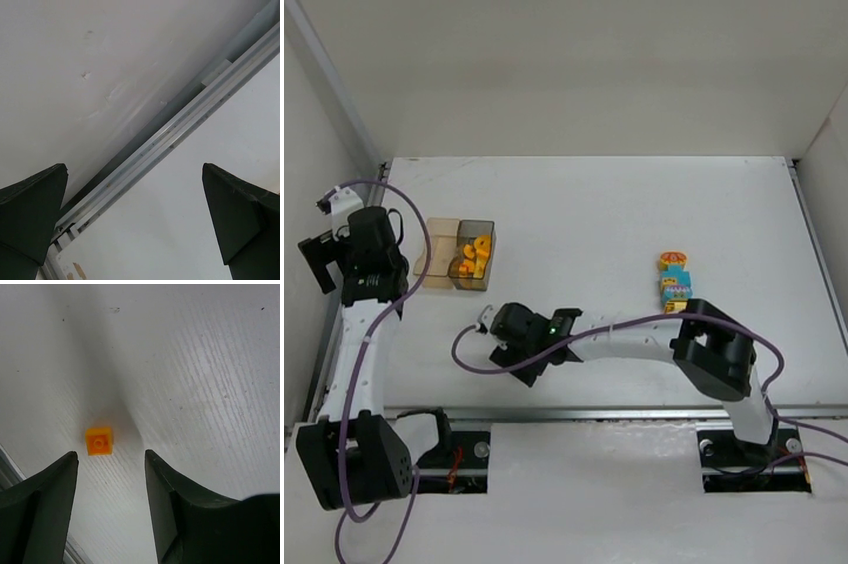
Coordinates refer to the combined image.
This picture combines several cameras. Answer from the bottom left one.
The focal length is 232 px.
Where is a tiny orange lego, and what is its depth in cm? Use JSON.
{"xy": [99, 441], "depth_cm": 14.8}
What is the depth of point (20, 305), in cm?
13.2
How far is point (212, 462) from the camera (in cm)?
16.3
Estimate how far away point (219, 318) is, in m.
0.13
